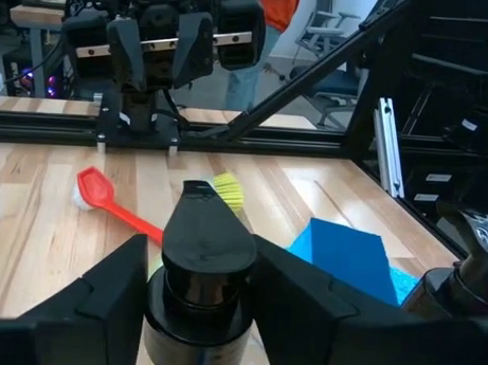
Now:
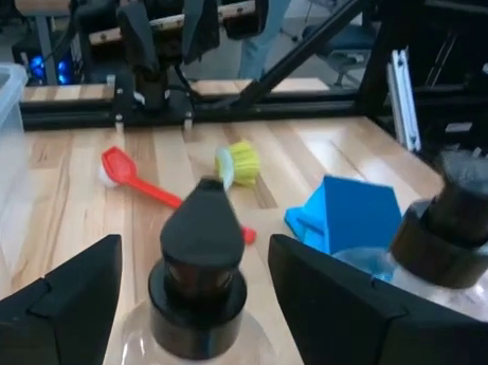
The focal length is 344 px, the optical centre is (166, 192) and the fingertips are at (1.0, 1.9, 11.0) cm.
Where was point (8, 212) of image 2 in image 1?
out of view
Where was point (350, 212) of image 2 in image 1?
[338, 258]
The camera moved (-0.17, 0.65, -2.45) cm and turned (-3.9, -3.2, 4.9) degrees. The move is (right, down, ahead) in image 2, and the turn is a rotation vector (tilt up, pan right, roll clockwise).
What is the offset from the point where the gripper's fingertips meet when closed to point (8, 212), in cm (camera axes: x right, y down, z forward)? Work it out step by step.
In image 1: out of view, so can't triangulate
Depth ≈ 31.6 cm
Right of the camera = (x - centre x) * depth / focal length = (8 - 166) * 31.6 / 344 = -14.5 cm
Down from the camera = (y - centre y) * depth / focal length = (212 - 192) * 31.6 / 344 = 1.8 cm
Offset = (right, down, depth) - fingertips = (-14.5, 1.8, 31.6) - (1.0, 1.9, 11.0) = (-15.5, -0.1, 20.6) cm
Between the fingers? no
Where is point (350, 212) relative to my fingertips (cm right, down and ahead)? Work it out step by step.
In image 1: (338, 258)
Lens distortion: small
Without the rotation = (338, 258) rotated by (3.9, 3.2, -4.9) degrees = (365, 220)
Shift in x = 365 - 350 = 15 px
Pixels from centre = 365 - 166 = 199 px
Depth = (focal length * move right - pixels from centre * move ahead) / shift = (344 * (-0.17) - 199 * (-2.45)) / 15 = (-58.48 - (-487.55)) / 15 = 429.07 / 15 = 28.6 cm
Right of the camera ≈ 15.4 cm
Down from the camera ≈ 1.7 cm
Offset = (right, down, depth) - fingertips = (15.4, 1.7, 28.6) - (1.0, 1.9, 11.0) = (14.4, -0.2, 17.6) cm
Between the fingers? no
